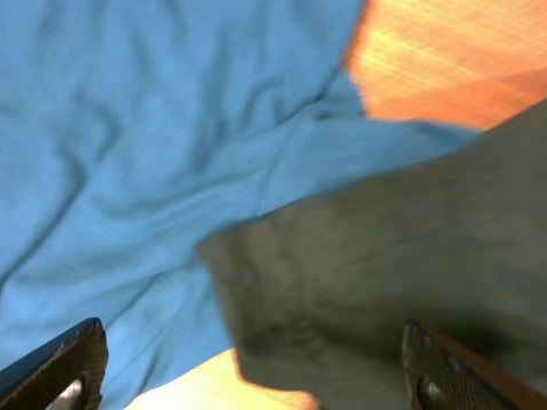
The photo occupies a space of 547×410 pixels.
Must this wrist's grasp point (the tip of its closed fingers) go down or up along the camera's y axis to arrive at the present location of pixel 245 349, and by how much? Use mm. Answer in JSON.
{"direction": "down", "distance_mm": 58}

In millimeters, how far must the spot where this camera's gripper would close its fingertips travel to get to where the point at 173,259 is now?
115

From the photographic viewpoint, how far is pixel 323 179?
18.4 cm

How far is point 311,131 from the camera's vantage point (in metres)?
0.184

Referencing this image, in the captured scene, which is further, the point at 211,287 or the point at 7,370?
the point at 211,287

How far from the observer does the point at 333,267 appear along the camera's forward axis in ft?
0.762

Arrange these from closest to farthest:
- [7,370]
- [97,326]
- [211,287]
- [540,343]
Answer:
[7,370] → [97,326] → [211,287] → [540,343]

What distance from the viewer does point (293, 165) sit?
0.610ft

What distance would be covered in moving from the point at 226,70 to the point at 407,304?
179 millimetres

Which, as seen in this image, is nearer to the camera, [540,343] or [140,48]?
[140,48]

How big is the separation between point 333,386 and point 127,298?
0.468ft

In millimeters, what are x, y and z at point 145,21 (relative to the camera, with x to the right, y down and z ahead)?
(-68, -98, 192)

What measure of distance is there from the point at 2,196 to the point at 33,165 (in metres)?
0.026

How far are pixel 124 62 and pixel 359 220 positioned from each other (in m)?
0.159

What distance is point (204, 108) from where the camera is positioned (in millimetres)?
205

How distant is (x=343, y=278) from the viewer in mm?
233

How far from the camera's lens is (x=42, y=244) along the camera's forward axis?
0.210 metres

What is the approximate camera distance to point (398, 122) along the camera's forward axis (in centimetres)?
18.8

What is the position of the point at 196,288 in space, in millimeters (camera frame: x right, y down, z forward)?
(-46, 50, 219)

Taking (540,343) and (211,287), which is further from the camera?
(540,343)

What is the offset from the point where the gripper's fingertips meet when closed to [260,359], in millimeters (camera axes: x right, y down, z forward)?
(-3, 65, 142)

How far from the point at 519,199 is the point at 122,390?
27.5 centimetres

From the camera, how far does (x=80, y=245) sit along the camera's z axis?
0.211 m

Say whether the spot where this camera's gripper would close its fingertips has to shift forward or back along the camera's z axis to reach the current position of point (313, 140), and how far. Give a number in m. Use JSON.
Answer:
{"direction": "forward", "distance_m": 0.089}

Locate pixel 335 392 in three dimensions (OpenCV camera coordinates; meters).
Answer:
(0.040, 0.122, 0.241)

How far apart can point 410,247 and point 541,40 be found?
144 millimetres

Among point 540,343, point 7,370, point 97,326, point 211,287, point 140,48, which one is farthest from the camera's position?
point 540,343
